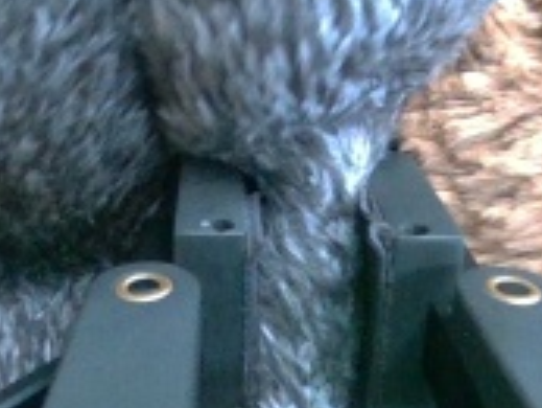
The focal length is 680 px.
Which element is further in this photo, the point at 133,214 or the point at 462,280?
the point at 133,214

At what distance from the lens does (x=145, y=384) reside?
6.1cm

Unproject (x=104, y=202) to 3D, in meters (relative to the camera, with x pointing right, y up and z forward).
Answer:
(-0.026, 0.000, 0.104)

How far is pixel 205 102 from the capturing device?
0.301 feet

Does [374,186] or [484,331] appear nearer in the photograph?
[484,331]

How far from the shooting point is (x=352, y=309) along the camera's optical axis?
0.091 m

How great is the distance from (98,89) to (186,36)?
19 millimetres

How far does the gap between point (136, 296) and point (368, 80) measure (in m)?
0.043

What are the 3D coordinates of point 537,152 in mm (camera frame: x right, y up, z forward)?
(45, 9, 118)

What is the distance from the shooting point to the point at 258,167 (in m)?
0.095

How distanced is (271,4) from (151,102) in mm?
22

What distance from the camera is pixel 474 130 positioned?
12.0 cm

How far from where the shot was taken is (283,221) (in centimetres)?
9.2

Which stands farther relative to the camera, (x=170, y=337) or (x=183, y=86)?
(x=183, y=86)

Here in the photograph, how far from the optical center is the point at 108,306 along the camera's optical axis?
7.2cm

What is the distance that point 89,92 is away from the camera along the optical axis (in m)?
0.107

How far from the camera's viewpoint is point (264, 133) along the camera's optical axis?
0.303 feet

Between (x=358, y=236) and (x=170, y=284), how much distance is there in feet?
0.091

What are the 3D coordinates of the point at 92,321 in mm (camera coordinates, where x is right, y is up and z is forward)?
(-19, -12, 70)

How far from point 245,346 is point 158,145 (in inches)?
1.37

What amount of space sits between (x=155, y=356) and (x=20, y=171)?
4.5 centimetres
